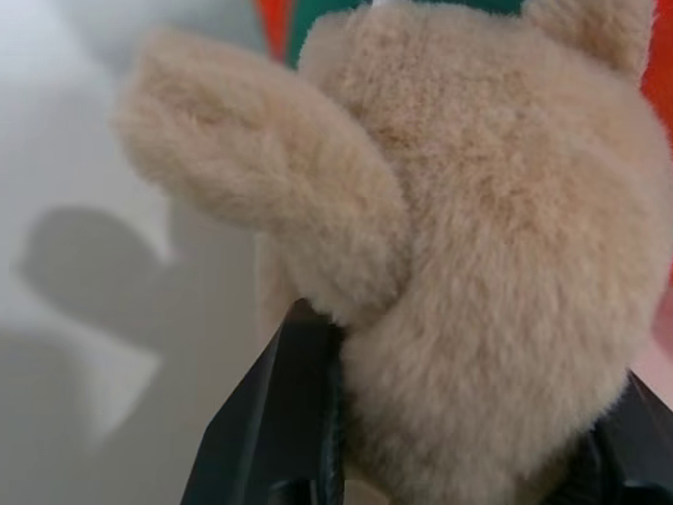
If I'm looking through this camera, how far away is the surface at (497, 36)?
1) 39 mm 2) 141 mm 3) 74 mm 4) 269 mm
3) 74 mm

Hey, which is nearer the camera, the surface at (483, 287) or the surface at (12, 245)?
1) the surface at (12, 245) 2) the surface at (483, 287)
2) the surface at (483, 287)

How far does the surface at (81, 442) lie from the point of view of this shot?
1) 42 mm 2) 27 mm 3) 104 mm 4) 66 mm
3) 104 mm

